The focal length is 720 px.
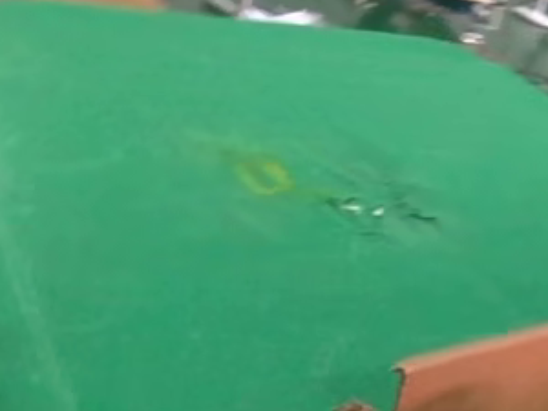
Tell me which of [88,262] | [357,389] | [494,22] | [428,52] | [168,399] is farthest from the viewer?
[494,22]

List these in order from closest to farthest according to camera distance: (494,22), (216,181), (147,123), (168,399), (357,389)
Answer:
(168,399) → (357,389) → (216,181) → (147,123) → (494,22)

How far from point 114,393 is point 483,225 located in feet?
0.935

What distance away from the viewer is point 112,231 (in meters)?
0.384

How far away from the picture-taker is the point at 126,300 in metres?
0.338

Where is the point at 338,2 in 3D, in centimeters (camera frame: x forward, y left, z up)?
(439.8, -40.1, 122.2)

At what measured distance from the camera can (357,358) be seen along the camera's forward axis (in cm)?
33.4

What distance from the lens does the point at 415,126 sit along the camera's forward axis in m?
0.609

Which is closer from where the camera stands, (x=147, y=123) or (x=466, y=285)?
(x=466, y=285)

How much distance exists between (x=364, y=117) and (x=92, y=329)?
0.344m

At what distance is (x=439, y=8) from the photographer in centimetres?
490.3

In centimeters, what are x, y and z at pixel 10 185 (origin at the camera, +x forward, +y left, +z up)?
(40.0, 13.5, 1.0)

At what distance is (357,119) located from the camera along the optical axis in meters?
0.591

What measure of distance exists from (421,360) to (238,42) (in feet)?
1.604

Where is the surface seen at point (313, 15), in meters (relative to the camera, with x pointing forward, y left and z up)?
(4.035, -0.227, 1.044)

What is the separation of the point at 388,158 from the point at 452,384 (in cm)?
29.4

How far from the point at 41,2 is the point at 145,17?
3.37 inches

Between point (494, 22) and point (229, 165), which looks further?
point (494, 22)

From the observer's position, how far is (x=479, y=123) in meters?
0.652

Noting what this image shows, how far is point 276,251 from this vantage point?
39.8cm

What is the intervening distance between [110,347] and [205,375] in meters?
0.041

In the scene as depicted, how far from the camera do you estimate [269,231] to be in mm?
416

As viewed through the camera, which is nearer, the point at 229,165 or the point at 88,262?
the point at 88,262
